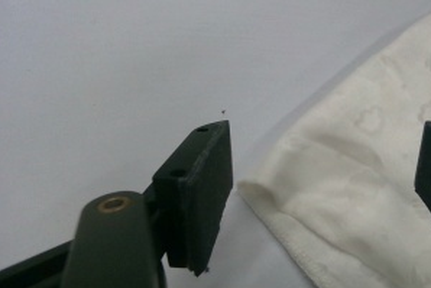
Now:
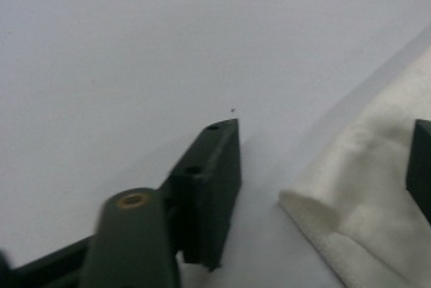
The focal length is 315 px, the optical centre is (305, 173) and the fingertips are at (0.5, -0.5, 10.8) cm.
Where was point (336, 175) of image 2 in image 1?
[276, 168]
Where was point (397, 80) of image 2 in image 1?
[326, 100]
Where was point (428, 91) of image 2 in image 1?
[346, 107]
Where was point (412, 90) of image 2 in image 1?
[334, 106]
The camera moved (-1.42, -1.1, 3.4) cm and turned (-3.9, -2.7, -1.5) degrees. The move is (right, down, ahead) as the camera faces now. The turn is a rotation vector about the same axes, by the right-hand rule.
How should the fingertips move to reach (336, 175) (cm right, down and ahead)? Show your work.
Same point in image 1: (276, 168)
Lens distortion: small
Corrected for the turn = (276, 168) rotated by (3.9, 2.7, 1.5) degrees = (291, 146)
Shift in x = 291 - 336 = -45 px
Pixels from centre = 291 - 305 = -14 px
Depth = (focal length · move right - pixels from centre · move ahead) / shift = (315 · (-1.42) - (-14) · 3.4) / (-45) = (-447.3 - (-47.6)) / (-45) = -399.7 / (-45) = 8.9 cm
Right of the camera = (x - centre x) · depth / focal length = (336 - 305) · 8.9 / 315 = 0.9 cm
Down from the camera = (y - centre y) · depth / focal length = (175 - 173) · 8.9 / 315 = 0.1 cm
Offset = (right, down, depth) - fingertips = (0.9, 0.1, 8.9) - (0.5, -0.5, 10.8) = (0.4, 0.6, -1.9) cm
Would the fingertips close on that exact spot? yes
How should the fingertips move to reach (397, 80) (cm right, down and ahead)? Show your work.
Same point in image 1: (326, 100)
Lens distortion: small
Corrected for the turn = (326, 100) rotated by (3.9, 2.7, 1.5) degrees = (344, 77)
Shift in x = 344 - 397 = -53 px
Pixels from centre = 344 - 305 = 39 px
Depth = (focal length · move right - pixels from centre · move ahead) / shift = (315 · (-1.42) - 39 · 3.4) / (-53) = (-447.3 - 132.6) / (-53) = -579.9 / (-53) = 10.9 cm
Right of the camera = (x - centre x) · depth / focal length = (397 - 305) · 10.9 / 315 = 3.2 cm
Down from the camera = (y - centre y) · depth / focal length = (80 - 173) · 10.9 / 315 = -3.2 cm
Offset = (right, down, depth) - fingertips = (3.2, -3.2, 10.9) - (0.5, -0.5, 10.8) = (2.7, -2.7, 0.1) cm
Would the fingertips close on that exact spot? no
